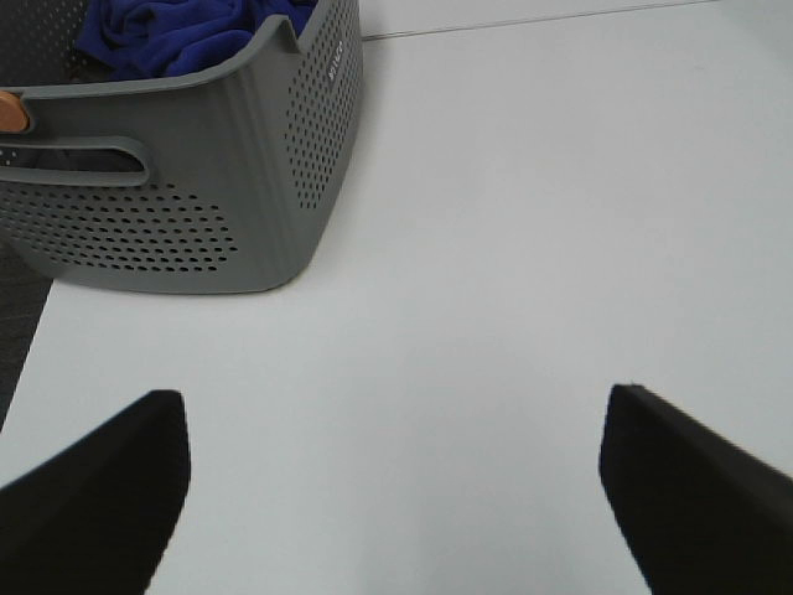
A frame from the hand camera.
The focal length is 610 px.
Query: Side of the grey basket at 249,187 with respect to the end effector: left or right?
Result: left
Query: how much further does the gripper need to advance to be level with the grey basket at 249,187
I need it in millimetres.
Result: 275
